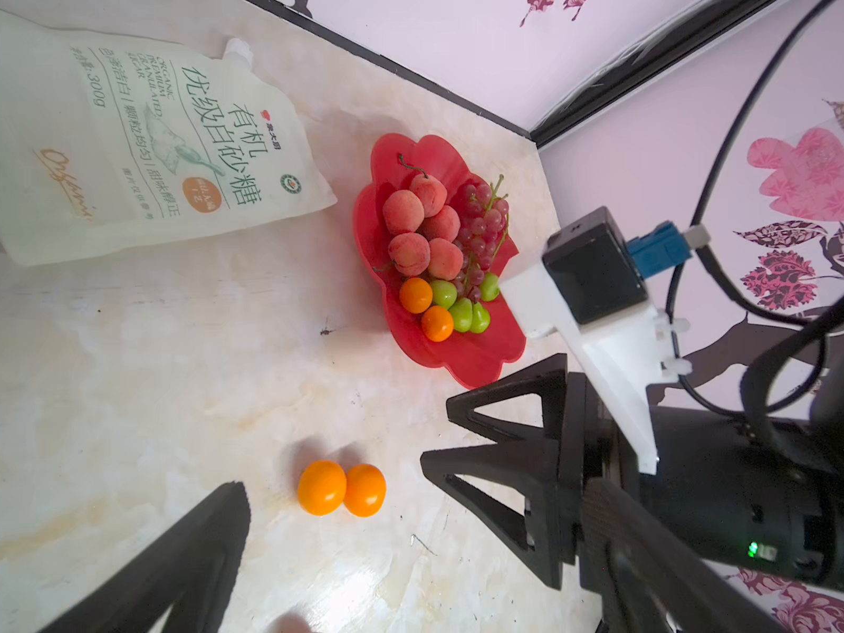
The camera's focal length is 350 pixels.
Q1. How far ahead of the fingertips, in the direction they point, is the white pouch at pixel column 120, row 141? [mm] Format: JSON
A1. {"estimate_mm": 171}

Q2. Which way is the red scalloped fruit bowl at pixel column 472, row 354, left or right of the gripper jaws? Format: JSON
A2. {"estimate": "right"}

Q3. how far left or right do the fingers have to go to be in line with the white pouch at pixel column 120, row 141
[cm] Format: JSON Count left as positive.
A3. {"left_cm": 17.3}

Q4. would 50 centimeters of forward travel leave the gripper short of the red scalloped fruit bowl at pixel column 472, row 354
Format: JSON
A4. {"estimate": false}

